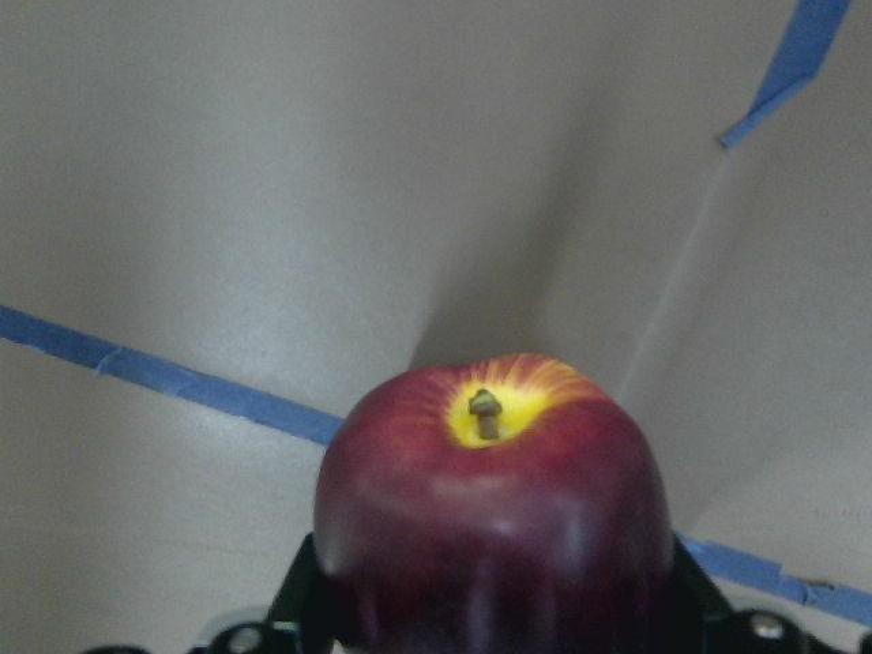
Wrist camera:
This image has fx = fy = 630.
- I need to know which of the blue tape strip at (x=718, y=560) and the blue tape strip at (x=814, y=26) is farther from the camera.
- That's the blue tape strip at (x=718, y=560).
